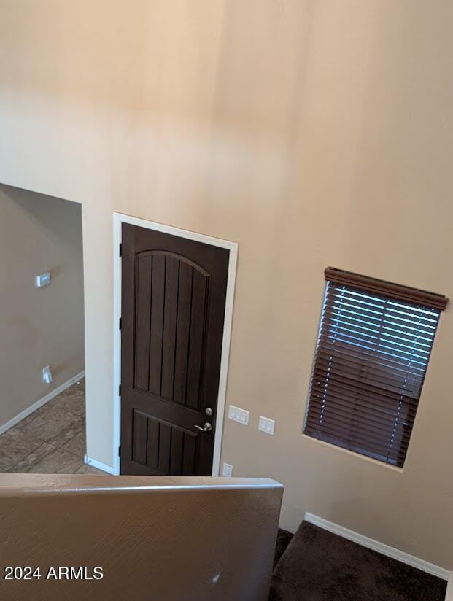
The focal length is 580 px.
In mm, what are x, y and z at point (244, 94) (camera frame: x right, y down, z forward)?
(108, -1265, 3592)

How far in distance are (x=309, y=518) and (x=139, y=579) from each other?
3008 mm

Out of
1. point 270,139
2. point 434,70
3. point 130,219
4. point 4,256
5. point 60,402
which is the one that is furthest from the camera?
point 60,402

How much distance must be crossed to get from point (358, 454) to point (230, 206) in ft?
6.25

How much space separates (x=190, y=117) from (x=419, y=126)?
146cm

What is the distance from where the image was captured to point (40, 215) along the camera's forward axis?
5.55 metres

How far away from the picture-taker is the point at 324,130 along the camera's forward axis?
3422 millimetres

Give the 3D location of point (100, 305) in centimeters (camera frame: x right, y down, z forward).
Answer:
(-103, 4, 477)

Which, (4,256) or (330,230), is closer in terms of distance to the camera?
(330,230)

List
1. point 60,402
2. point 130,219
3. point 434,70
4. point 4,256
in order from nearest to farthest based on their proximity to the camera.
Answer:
point 434,70 < point 130,219 < point 4,256 < point 60,402

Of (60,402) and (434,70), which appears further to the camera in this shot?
(60,402)

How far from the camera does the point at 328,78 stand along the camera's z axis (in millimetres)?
3311

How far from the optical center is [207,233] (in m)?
4.05

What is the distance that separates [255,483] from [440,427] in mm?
2067

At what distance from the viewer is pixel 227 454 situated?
457 centimetres

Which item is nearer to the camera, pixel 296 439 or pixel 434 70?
pixel 434 70

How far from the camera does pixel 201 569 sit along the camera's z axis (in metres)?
1.84

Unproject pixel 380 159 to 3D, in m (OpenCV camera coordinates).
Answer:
(0.88, -0.80, 3.33)

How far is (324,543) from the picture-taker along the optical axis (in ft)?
13.6

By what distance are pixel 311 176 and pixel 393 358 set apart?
4.13 ft

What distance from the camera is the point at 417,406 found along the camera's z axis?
3711mm

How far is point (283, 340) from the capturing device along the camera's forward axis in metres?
4.01

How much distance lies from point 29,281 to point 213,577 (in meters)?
4.30
